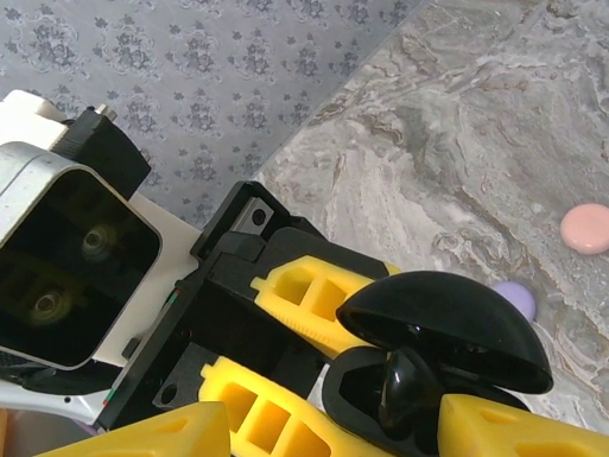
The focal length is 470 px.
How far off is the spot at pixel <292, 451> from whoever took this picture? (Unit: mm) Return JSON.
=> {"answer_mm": 109}
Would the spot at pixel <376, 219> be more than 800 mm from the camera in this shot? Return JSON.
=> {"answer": false}
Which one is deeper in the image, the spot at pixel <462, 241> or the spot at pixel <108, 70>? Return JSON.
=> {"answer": "spot at pixel <108, 70>"}
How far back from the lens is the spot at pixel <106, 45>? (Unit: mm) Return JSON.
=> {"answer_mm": 580}
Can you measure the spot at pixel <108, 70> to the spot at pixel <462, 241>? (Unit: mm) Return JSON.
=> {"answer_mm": 477}
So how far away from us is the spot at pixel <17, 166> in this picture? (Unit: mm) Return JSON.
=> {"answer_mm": 101}
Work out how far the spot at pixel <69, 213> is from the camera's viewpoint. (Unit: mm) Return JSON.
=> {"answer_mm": 104}
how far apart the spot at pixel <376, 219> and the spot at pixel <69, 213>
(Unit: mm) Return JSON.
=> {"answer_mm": 481}
